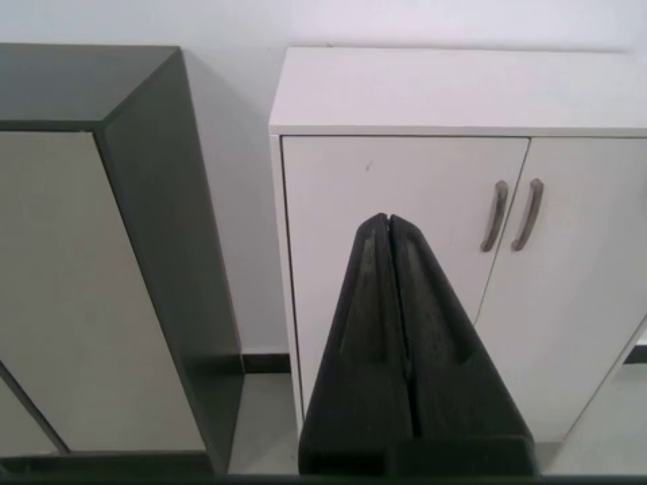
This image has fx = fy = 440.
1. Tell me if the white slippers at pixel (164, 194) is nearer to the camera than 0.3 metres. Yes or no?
This photo doesn't show any white slippers.
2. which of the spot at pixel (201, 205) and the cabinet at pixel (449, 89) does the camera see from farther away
The farther one is the spot at pixel (201, 205).
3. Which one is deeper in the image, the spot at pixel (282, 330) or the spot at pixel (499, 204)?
That would be the spot at pixel (282, 330).
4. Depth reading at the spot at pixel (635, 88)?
Depth: 0.513 metres.
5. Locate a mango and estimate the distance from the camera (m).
There isn't a mango in this view.
